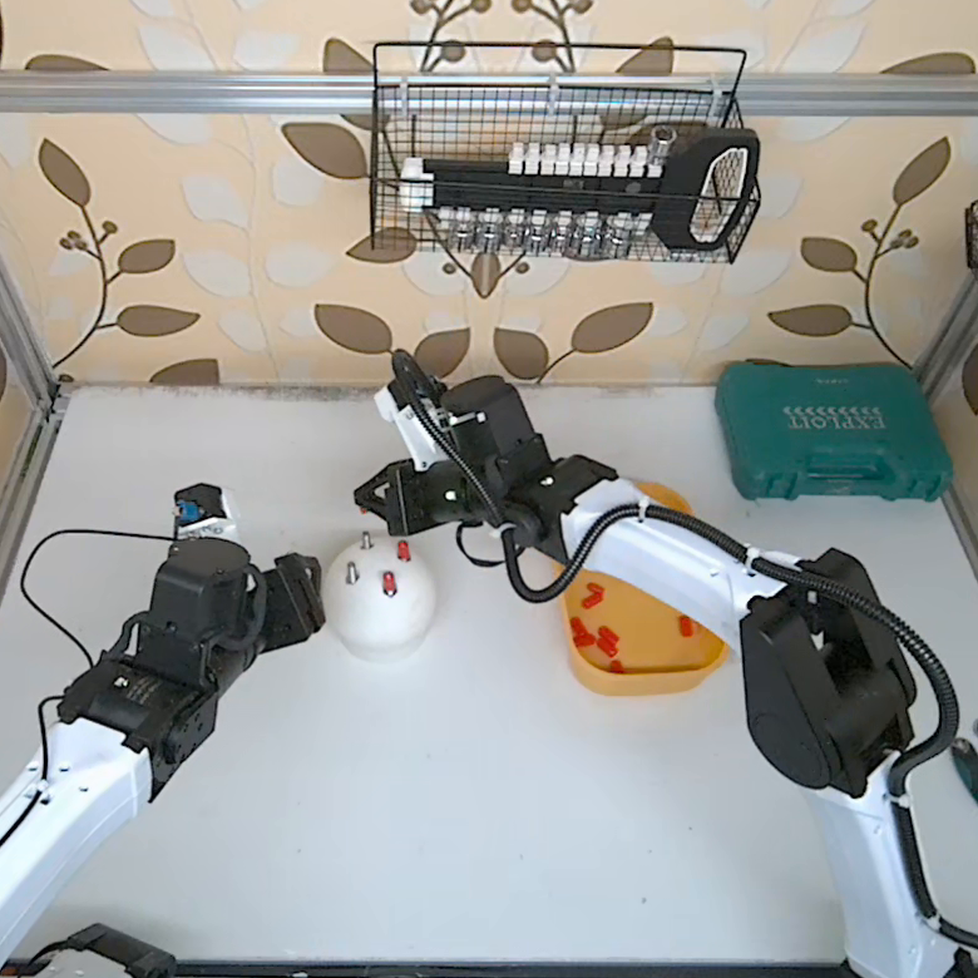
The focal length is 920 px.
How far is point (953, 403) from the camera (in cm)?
121.7
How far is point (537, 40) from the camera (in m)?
0.914
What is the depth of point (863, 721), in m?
0.572
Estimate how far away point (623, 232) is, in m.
0.892
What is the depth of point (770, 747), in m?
0.592
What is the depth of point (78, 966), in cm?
63.3
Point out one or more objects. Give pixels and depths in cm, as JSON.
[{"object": "socket set rail black", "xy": [696, 189], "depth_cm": 85.6}, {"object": "green plastic tool case", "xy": [794, 430], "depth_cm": 112.5}]
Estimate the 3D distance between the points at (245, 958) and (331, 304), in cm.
74.1
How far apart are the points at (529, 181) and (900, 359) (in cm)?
68.3
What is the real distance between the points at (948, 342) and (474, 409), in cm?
76.5
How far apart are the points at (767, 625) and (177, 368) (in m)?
0.910
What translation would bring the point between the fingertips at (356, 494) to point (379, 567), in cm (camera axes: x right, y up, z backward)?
2.4, -7.1, 2.6
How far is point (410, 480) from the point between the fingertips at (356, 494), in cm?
10.7
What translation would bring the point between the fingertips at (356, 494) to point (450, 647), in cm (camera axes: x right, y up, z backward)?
9.6, -16.5, -6.2
